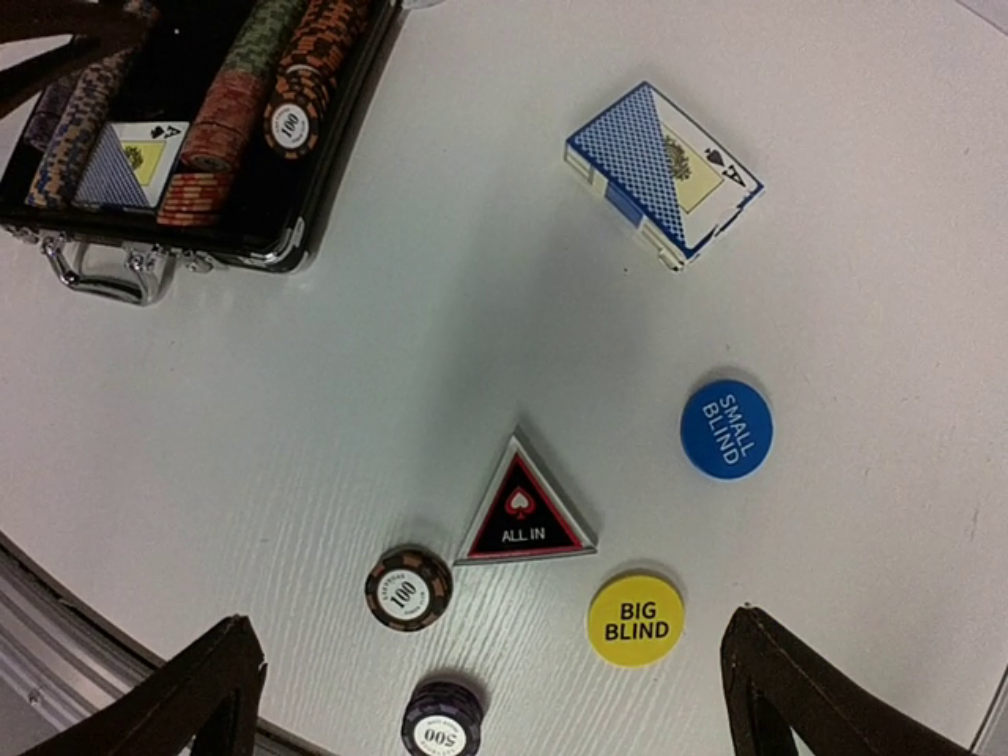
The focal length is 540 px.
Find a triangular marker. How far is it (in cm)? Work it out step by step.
Pixel: (523, 520)
Edges: (484, 499), (595, 549)
Size in the image = sqrt((595 - 484)^2 + (549 - 499)^2) = 122 px
Physical size: about 6.0 cm
Distance from the camera = focal length * physical size / size in the image = 540 * 6.0 / 122 = 26.6 cm
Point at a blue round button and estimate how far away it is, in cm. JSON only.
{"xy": [726, 429], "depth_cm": 25.6}
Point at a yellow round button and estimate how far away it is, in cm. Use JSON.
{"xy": [638, 613], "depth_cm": 24.7}
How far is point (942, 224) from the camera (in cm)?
26.3
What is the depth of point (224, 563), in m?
0.270
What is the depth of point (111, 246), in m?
0.295
